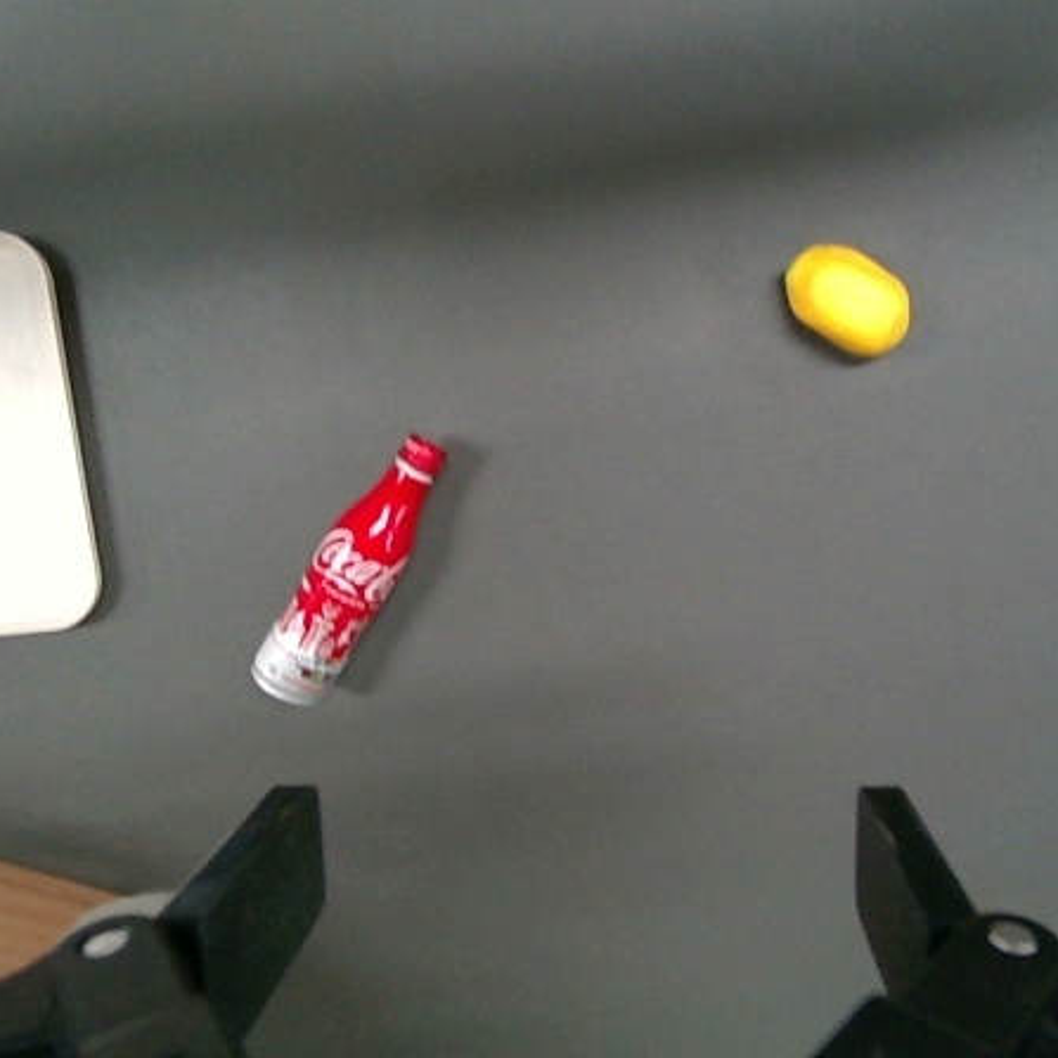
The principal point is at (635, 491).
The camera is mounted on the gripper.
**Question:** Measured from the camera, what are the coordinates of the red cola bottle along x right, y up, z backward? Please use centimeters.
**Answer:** (-17.3, -5.1, -56.6)

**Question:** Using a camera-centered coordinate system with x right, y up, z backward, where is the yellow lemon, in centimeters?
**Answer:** (12.1, 11.1, -52.6)

